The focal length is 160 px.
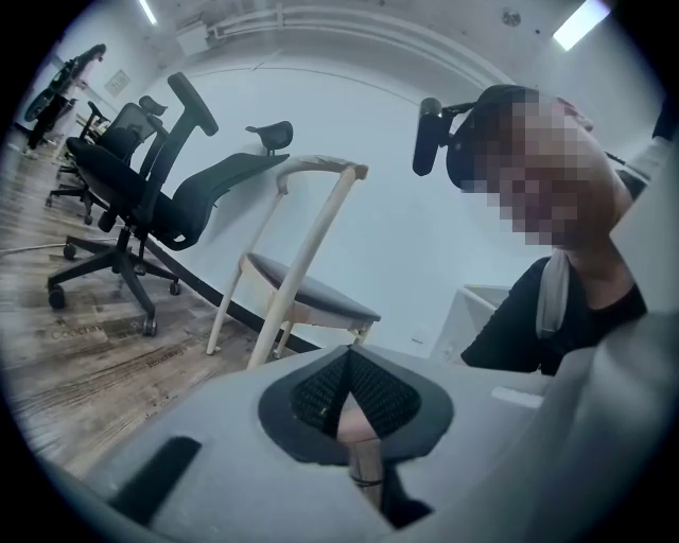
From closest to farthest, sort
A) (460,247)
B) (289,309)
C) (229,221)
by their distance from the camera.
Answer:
(289,309)
(229,221)
(460,247)

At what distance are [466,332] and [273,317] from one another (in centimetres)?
119.2

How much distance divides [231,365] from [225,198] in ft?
3.089

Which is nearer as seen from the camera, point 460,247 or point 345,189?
point 345,189

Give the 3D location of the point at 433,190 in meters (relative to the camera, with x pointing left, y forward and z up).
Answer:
(-0.597, 0.929, 0.529)

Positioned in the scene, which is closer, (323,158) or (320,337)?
(323,158)

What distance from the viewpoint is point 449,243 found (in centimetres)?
91.4

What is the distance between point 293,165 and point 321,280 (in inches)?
24.16

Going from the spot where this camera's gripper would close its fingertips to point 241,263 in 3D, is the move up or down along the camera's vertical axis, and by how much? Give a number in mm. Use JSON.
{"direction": "up", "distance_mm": 72}

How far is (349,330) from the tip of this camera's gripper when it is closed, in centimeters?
31.4

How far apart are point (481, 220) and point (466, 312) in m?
0.685

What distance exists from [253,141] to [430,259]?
142.5 centimetres

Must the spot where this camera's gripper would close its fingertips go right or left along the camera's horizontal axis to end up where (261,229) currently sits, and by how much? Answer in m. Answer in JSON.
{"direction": "left", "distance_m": 0.288}

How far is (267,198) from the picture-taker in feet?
2.809

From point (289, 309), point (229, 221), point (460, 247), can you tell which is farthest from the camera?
point (460, 247)

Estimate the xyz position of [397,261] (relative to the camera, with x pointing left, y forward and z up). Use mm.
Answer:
(-302, 884, 45)

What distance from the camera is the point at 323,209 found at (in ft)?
0.863

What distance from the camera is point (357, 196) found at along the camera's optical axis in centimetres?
89.1

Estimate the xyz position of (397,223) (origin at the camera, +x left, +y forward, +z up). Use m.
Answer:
(-0.313, 0.897, 0.271)

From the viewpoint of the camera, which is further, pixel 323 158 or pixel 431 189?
pixel 431 189

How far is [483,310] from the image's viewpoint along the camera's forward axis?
35.55 inches

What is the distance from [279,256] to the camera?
845 mm

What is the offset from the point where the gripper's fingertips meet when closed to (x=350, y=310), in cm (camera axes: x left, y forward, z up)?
(-0.7, 25.5, -4.2)

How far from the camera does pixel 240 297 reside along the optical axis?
0.812 m

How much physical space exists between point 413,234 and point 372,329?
59.7 cm

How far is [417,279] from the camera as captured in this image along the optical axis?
0.887 metres

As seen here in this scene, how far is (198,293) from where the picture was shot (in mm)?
777
